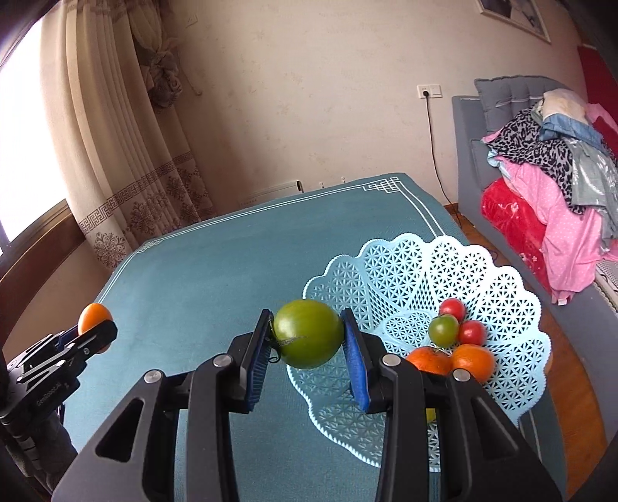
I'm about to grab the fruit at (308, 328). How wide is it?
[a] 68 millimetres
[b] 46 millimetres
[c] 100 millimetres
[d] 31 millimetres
[d]
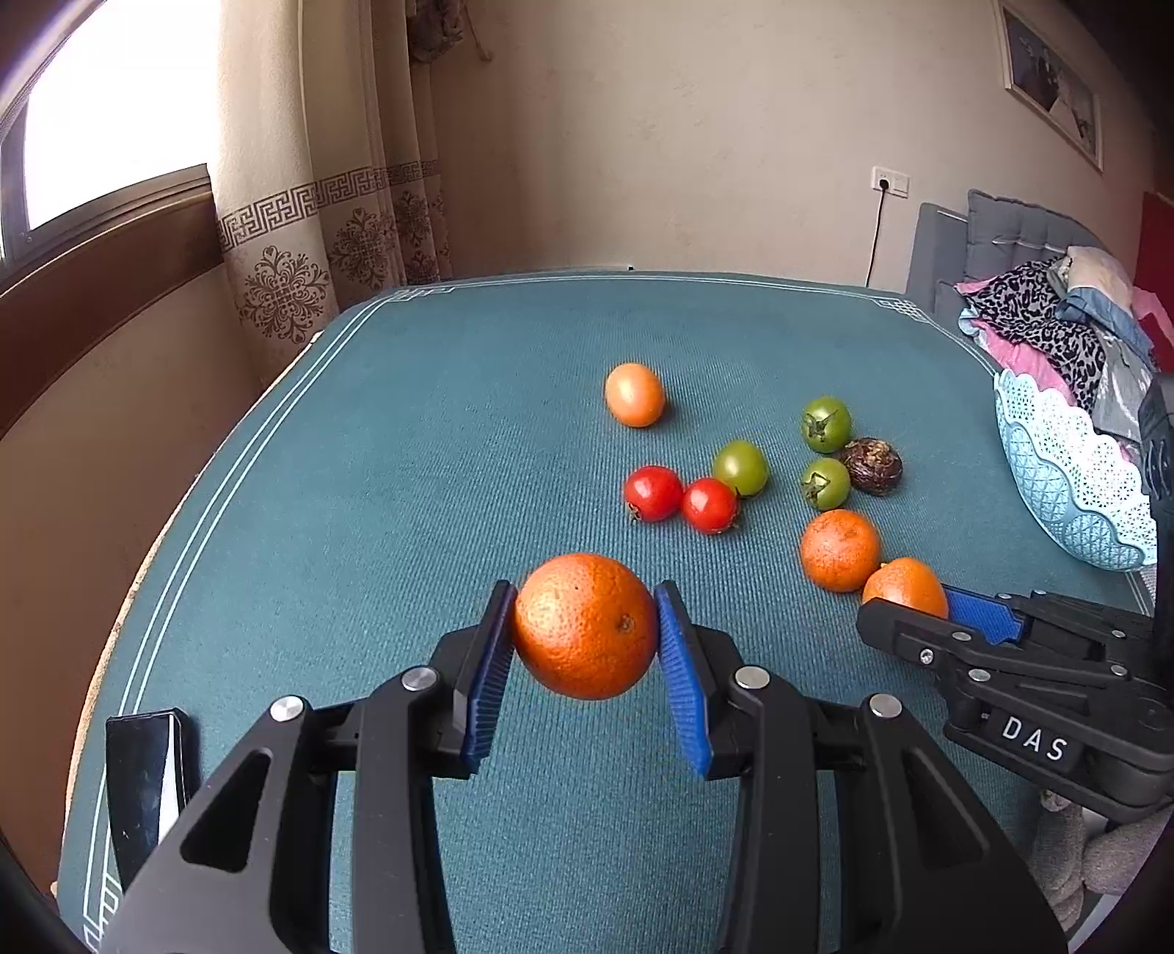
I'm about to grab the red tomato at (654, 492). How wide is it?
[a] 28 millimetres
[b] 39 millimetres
[a]
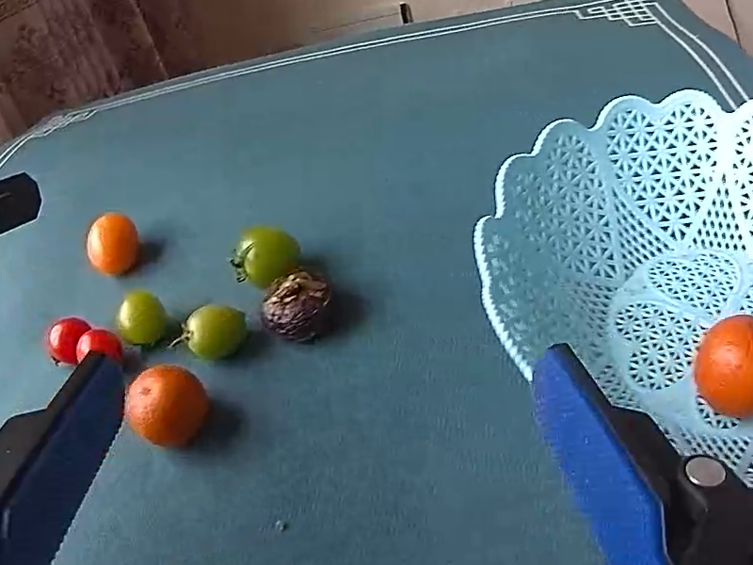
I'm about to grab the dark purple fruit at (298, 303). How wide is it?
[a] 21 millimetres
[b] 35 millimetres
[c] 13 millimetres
[b]
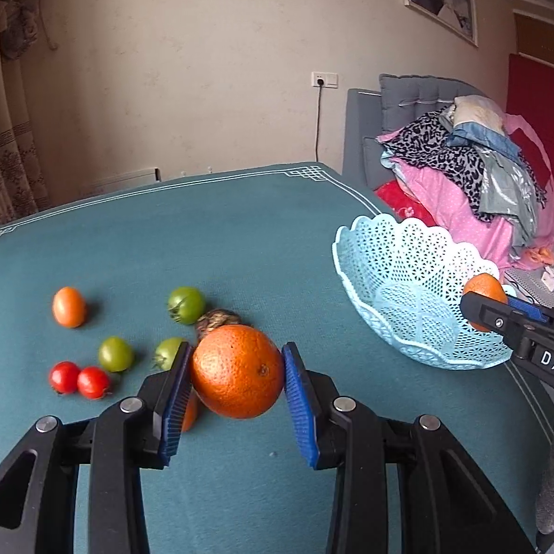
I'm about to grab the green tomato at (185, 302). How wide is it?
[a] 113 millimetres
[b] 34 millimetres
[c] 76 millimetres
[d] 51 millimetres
[b]
